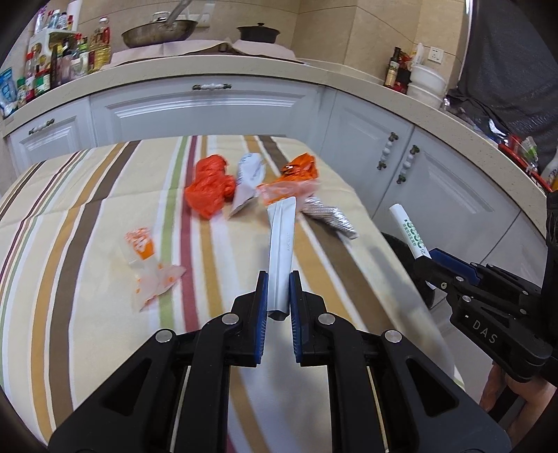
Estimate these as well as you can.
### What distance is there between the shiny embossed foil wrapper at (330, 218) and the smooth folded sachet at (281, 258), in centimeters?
Roughly 11.7 cm in a straight line.

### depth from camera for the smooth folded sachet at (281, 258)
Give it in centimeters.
12.9 cm, roughly.

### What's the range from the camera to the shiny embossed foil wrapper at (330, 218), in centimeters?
It's about 22.9 cm away.

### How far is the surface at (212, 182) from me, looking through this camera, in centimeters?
Its depth is about 21.6 cm.

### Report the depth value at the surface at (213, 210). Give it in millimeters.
215 mm or so.

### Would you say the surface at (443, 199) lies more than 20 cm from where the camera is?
yes

